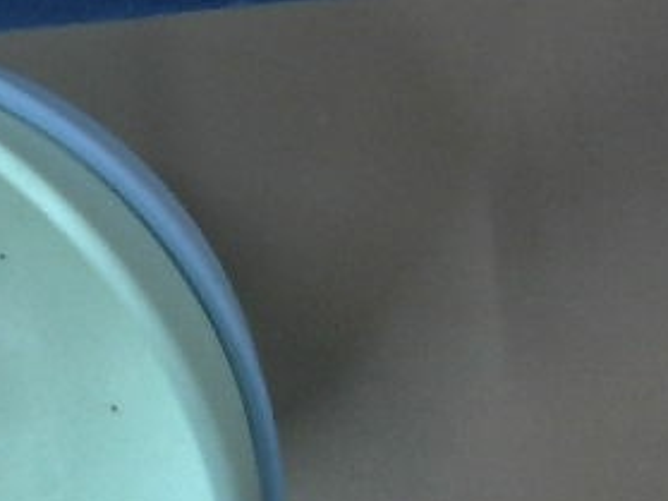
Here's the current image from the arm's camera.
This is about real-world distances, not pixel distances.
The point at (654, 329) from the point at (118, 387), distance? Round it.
approx 0.10 m
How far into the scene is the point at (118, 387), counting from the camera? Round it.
Around 0.19 m.
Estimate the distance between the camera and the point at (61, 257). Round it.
I'd say 0.18 m.
